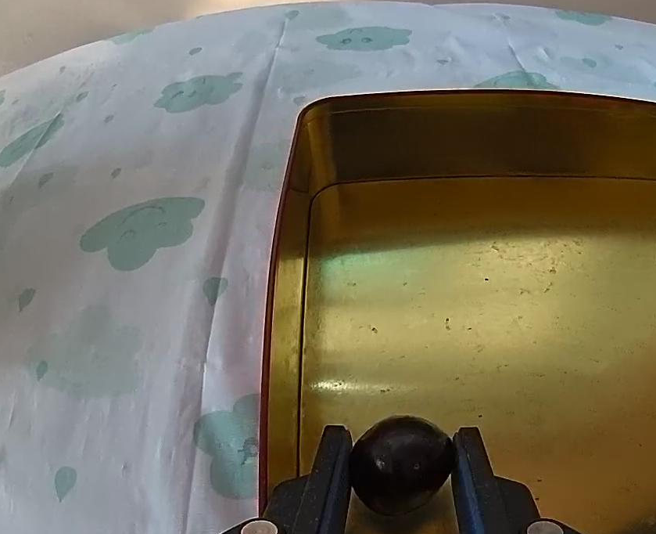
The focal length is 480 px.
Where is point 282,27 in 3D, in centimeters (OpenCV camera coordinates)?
(-4.2, -19.3, 35.3)

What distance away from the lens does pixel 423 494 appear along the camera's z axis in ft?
0.34

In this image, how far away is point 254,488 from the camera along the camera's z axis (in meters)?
0.15

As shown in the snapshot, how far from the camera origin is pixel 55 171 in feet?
0.92

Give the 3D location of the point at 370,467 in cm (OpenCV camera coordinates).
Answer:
(0.9, 4.6, 10.4)

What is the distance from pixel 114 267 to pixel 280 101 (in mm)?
140

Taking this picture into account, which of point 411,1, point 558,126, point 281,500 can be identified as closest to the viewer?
point 281,500

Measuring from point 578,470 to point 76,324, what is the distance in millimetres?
213

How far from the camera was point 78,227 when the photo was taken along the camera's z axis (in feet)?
0.79

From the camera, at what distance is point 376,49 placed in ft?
1.03

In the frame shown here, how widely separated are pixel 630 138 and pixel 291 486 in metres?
0.21

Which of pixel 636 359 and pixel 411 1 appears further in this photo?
pixel 411 1

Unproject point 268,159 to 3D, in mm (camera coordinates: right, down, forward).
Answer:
(-32, -56, 247)

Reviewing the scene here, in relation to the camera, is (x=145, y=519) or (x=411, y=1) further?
(x=411, y=1)

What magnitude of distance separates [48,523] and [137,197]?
167mm

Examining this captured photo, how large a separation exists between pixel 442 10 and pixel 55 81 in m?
0.35

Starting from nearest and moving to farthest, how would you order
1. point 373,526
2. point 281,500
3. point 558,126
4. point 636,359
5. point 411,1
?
1. point 281,500
2. point 373,526
3. point 636,359
4. point 558,126
5. point 411,1

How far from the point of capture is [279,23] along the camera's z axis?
35.8 cm

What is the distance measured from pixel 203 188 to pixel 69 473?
0.490 ft

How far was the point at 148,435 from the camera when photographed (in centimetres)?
16.2

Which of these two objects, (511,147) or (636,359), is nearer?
(636,359)

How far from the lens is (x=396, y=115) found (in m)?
0.19

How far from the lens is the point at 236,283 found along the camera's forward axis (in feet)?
0.65
